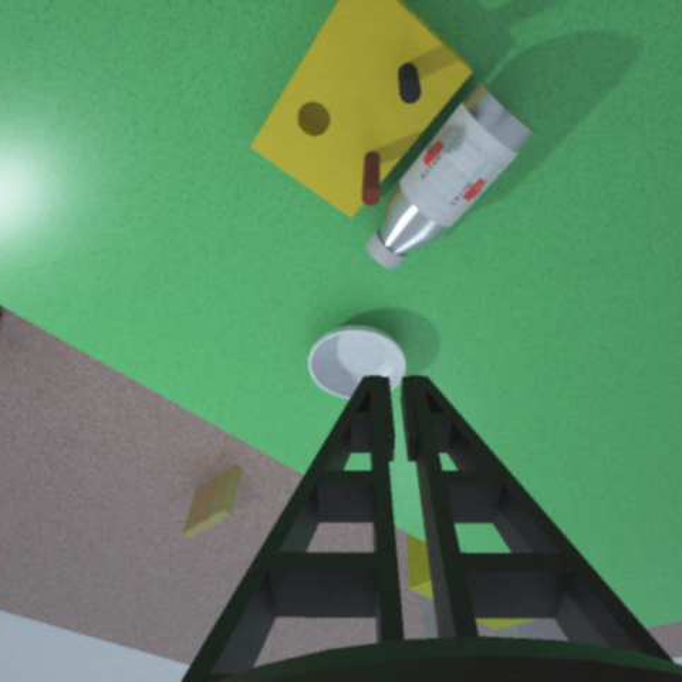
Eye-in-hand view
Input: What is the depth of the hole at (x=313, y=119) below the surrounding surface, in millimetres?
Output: 15
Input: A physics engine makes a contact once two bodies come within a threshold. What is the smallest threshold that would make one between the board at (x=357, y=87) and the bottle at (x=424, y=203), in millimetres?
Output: 7
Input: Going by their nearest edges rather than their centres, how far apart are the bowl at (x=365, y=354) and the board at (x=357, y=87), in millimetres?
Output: 106
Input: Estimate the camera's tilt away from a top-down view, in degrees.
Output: 42
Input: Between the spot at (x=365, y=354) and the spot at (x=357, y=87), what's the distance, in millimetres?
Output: 243
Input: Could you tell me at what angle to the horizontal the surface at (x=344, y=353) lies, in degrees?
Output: 0
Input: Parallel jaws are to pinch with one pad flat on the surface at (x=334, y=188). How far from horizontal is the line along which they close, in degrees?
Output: 90
